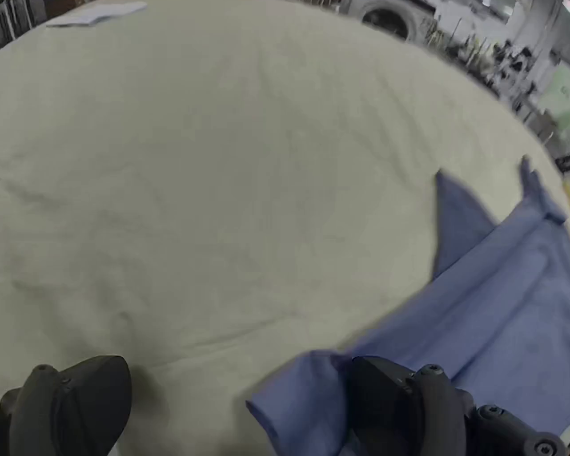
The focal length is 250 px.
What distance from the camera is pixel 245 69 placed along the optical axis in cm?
21.0

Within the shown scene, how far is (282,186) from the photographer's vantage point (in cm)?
14.7

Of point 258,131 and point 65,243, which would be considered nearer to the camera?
point 65,243

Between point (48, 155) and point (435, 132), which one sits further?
point (435, 132)

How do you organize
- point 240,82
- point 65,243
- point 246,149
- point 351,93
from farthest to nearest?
point 351,93, point 240,82, point 246,149, point 65,243

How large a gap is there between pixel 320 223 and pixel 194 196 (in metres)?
0.070

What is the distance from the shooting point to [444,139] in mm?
256

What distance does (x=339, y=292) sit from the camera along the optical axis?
126 millimetres

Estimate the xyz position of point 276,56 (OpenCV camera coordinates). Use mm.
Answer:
(-1, -188, 238)

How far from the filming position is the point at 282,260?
12.3 centimetres

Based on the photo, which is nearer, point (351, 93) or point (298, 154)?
point (298, 154)

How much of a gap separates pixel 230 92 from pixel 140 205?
0.126 meters

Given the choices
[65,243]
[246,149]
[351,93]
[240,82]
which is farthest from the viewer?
[351,93]

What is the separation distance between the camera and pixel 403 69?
34.2cm

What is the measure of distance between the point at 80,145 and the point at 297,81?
0.197 m

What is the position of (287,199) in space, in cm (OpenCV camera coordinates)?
(0.1, -1.6, 14.2)

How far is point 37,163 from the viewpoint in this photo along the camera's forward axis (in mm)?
109

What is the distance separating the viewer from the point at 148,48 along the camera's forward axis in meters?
0.202

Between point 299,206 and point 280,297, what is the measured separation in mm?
52

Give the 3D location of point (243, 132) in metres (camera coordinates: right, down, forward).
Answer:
(-0.026, -0.065, 0.163)

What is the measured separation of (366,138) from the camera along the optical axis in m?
0.198

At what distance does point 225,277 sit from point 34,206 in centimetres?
12.4

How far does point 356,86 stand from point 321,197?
0.598ft
